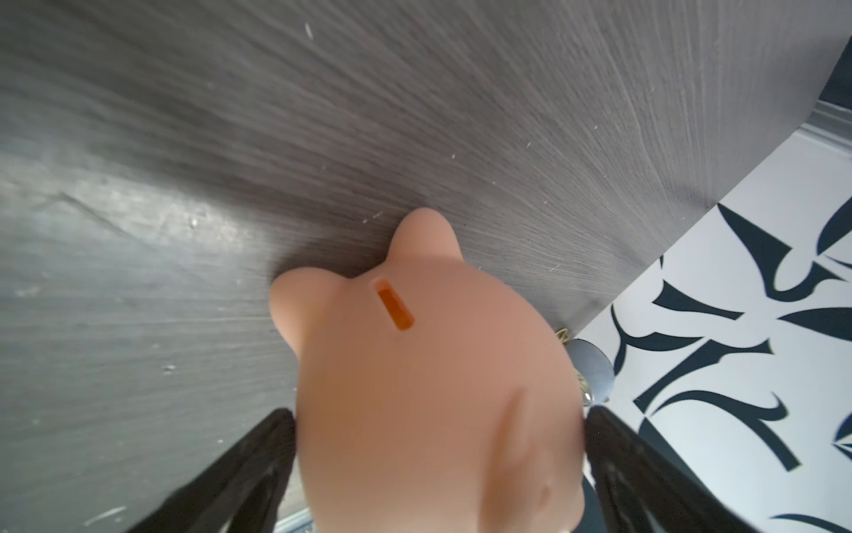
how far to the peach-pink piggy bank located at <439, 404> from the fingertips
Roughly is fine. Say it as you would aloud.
one inch
